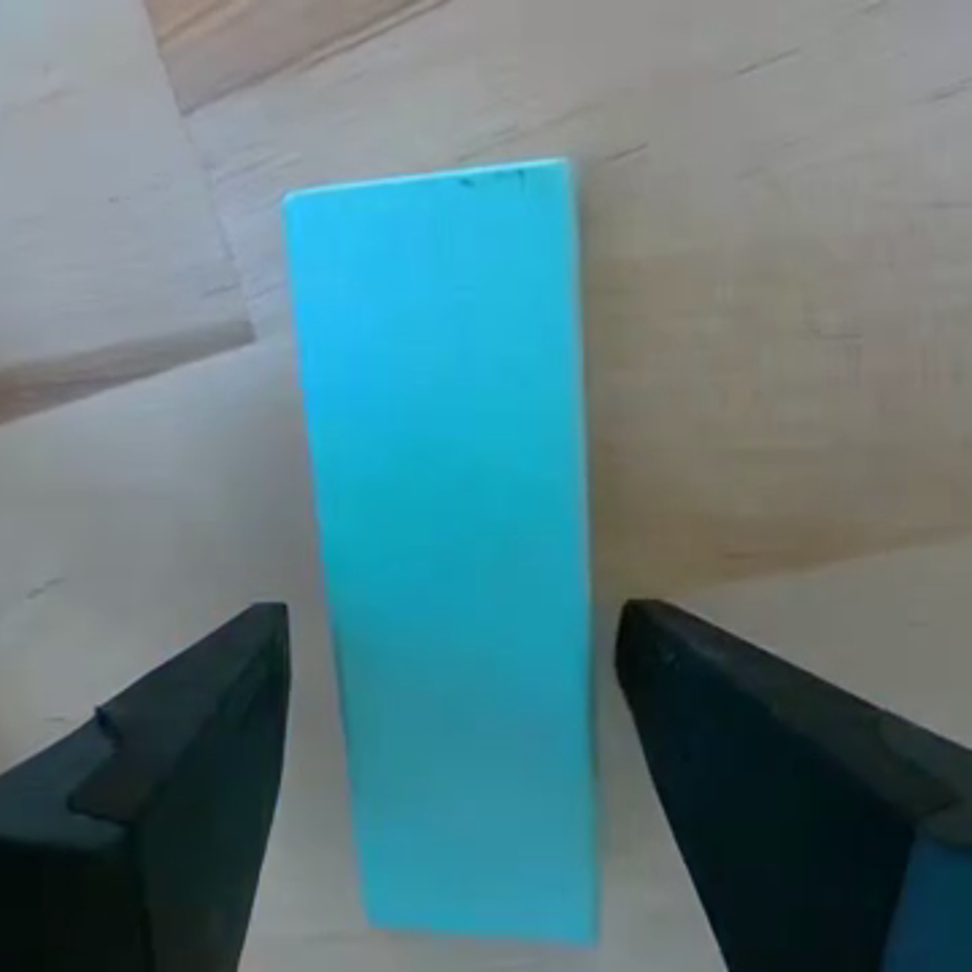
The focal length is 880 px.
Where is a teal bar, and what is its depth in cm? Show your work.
Location: (438, 514)
Endpoints: (326, 575), (589, 549)
Size in pixels = √((589 − 326)² + (575 − 549)²) = 264 px
Physical size ≈ 2.8 cm
Distance from the camera = focal length × physical size ÷ size in pixels = 880 × 2.8 ÷ 264 = 9.3 cm
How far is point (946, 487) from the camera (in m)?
0.097
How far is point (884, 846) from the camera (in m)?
0.060
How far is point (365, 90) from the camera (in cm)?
9.7
